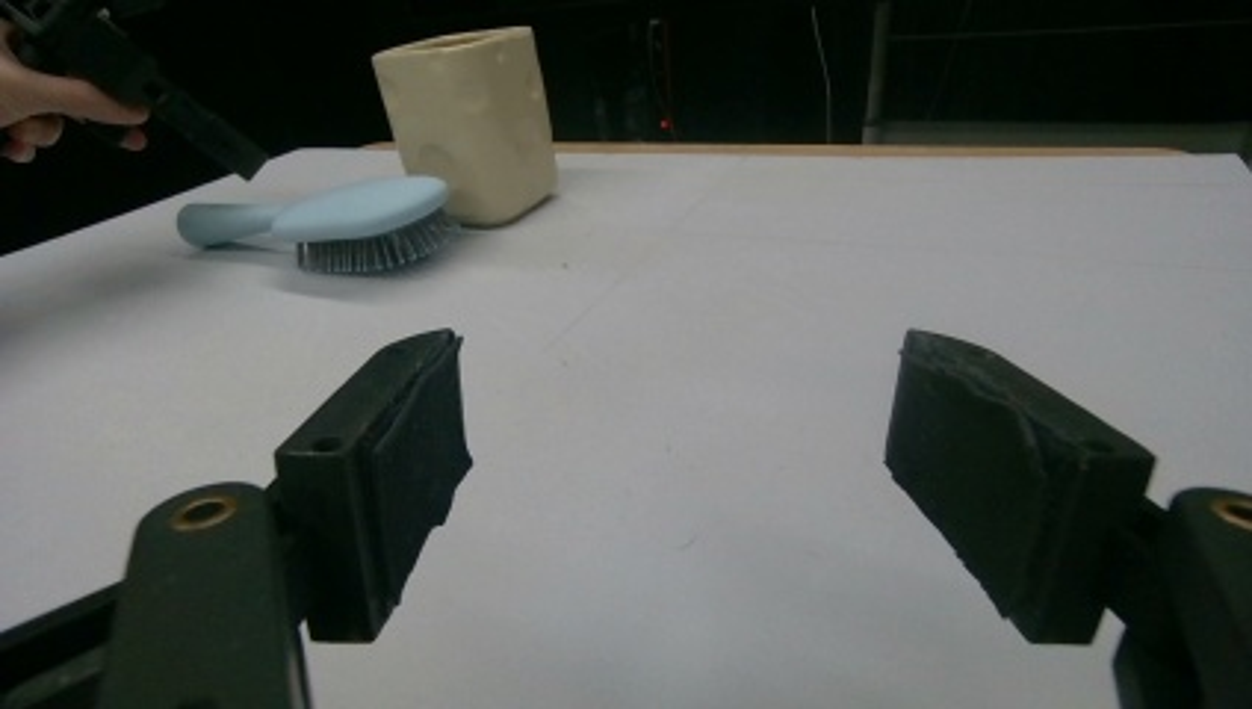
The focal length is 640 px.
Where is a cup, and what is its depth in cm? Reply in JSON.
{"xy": [459, 81], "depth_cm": 36.3}
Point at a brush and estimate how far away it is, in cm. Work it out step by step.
Location: (370, 225)
Edges: (314, 196), (325, 272)
Span in the image = sqrt((325 - 314)**2 + (272 - 196)**2) = 77 px
Actual span ~ 4.4 cm
Depth = focal length * actual span / span in the image = 640 * 4.4 / 77 = 36.6 cm
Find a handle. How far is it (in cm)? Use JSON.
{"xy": [214, 225], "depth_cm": 42.5}
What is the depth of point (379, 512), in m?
0.07
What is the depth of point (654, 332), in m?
0.28
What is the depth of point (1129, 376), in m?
0.22
